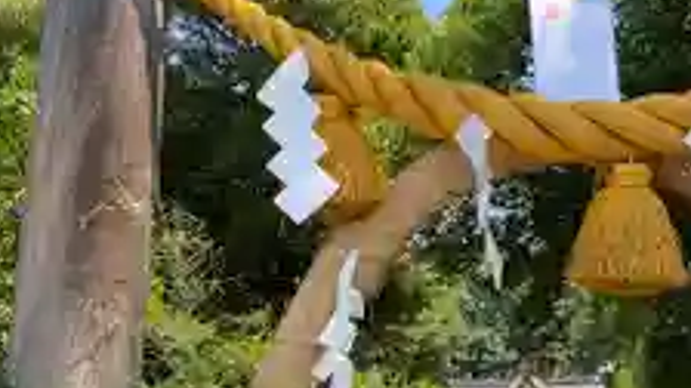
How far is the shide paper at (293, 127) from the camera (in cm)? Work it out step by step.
Edge pixels: (277, 67), (313, 216)
Real size ≈ 32.9 cm
Size in pixels = √((313 − 277)² + (216 − 67)²) = 153 px
Focal length ≈ 1250 px
Depth = focal length × real size ÷ size in pixels = 1250 × 32.9 ÷ 153 = 268.8 cm
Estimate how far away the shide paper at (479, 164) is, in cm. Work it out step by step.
Edge pixels: (477, 115), (494, 286)
Real size ≈ 37.2 cm
Size in pixels = √((494 − 477)² + (286 − 115)²) = 172 px
Depth = focal length × real size ÷ size in pixels = 1250 × 37.2 ÷ 172 = 270.3 cm
